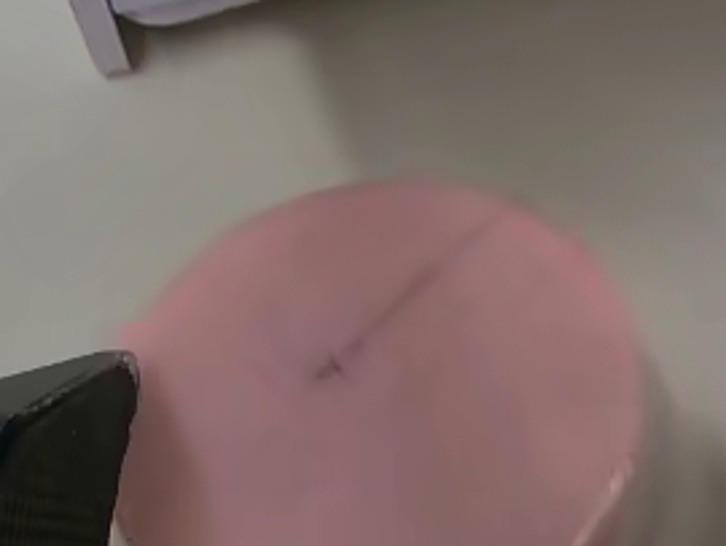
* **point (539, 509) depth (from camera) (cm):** 10
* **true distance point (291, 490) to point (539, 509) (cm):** 2
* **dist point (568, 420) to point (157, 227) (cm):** 7
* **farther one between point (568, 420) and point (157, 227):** point (157, 227)
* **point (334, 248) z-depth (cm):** 11
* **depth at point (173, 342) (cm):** 11
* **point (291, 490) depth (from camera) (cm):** 10
